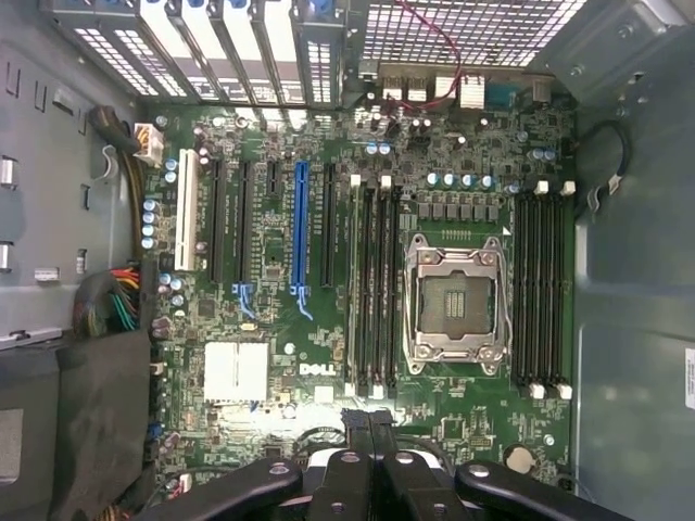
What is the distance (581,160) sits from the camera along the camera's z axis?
1.040 ft

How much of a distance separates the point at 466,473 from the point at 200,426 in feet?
0.866

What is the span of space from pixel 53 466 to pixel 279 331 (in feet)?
0.502

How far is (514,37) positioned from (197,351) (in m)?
0.294

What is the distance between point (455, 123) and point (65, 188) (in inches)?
10.32

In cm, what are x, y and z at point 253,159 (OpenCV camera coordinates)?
(-6.9, -7.9, 31.6)

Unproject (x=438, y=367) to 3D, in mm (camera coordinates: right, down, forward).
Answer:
(68, 75, 316)

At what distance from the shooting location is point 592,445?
296 millimetres

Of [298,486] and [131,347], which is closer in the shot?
[298,486]

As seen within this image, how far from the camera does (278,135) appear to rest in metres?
0.318

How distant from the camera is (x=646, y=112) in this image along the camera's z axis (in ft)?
0.829

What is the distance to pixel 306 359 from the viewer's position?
31.3 centimetres

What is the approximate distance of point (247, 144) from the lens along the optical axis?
317 millimetres

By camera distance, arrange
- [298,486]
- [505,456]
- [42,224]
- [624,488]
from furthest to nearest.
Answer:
[505,456]
[624,488]
[42,224]
[298,486]

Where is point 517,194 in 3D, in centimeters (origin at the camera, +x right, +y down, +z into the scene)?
(12.8, -5.3, 31.9)

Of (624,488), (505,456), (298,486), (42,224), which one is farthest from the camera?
(505,456)

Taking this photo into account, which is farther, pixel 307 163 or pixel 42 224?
pixel 307 163

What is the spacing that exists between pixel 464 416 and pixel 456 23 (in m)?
0.262

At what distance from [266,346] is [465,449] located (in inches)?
6.52

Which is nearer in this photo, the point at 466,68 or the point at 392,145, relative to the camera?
the point at 466,68

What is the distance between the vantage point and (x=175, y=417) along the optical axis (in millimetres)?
309

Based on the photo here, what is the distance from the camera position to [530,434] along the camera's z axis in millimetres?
318

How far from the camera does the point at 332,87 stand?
0.926 feet
